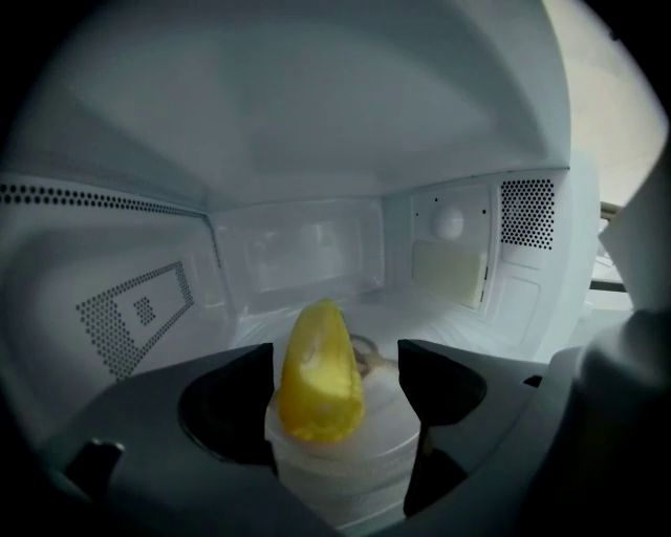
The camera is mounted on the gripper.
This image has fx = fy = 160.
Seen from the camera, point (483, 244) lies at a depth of 13 cm.
